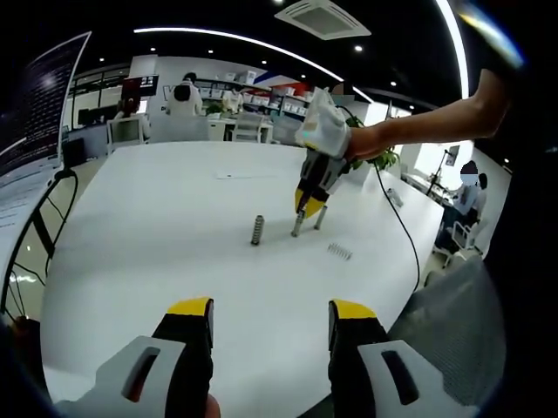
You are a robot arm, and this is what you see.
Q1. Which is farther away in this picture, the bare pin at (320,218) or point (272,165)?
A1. point (272,165)

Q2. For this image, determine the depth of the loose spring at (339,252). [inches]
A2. approximately 14.3 in

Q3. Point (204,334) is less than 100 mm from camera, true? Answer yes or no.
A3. yes

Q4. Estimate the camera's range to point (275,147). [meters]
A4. approximately 1.205 m

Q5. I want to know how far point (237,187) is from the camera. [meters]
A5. approximately 0.527 m

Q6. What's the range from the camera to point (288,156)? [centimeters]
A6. approximately 104.7 cm

